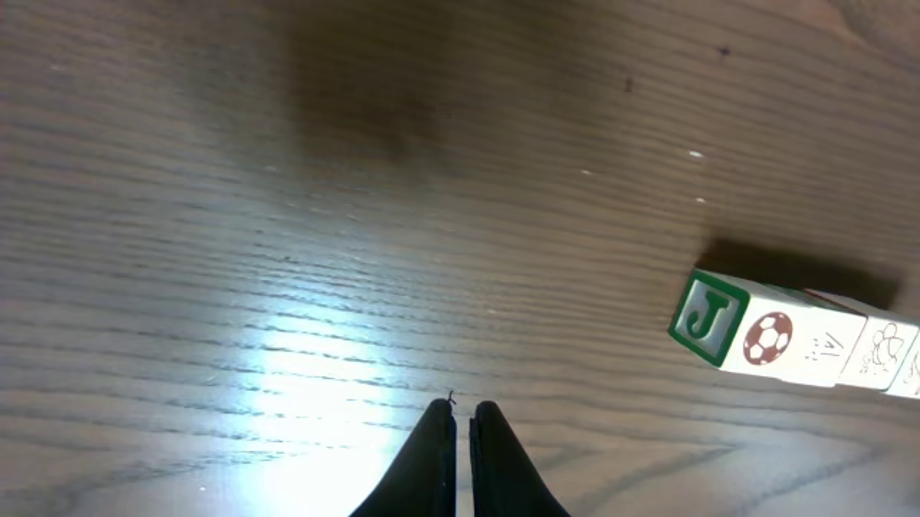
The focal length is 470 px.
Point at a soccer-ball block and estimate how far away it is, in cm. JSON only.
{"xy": [762, 329], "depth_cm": 16.3}
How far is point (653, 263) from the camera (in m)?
0.180
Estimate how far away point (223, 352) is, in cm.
14.9
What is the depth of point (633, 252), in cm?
17.6
